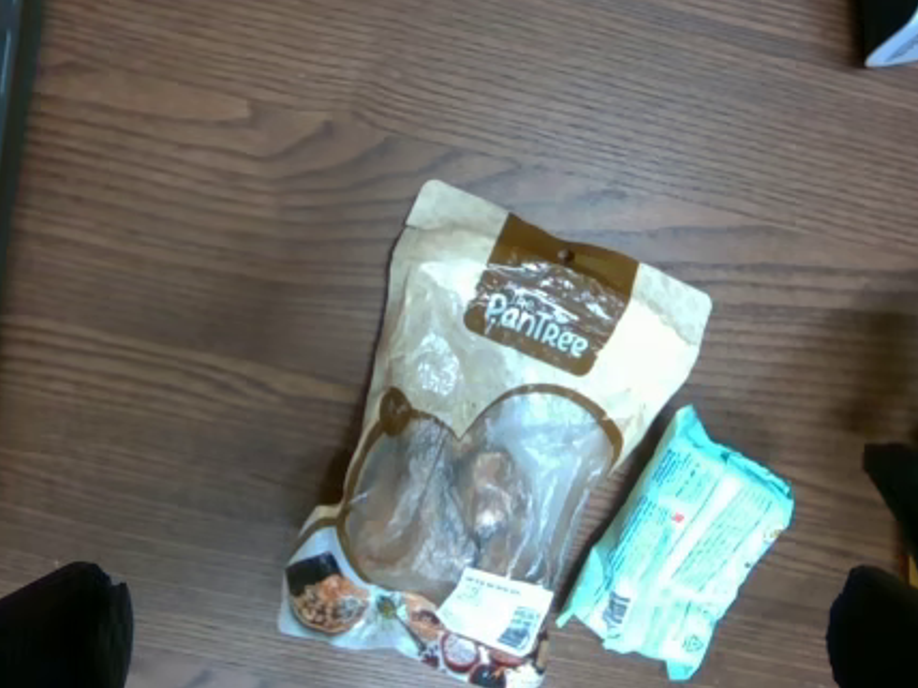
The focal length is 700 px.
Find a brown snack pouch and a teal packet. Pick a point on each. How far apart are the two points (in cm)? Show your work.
Brown snack pouch: at (505, 455), depth ≈ 33.5 cm
Teal packet: at (685, 541), depth ≈ 34.1 cm
Difference in the image plane ≈ 9.9 cm
Depth difference = 34.1 − 33.5 = 0.6 cm
Straight-line distance = √(difference in the image plane² + depth difference²) = √(9.9² + 0.6²) = 9.9 cm
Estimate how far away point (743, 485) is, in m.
0.33
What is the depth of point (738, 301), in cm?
35.9
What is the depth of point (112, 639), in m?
0.09
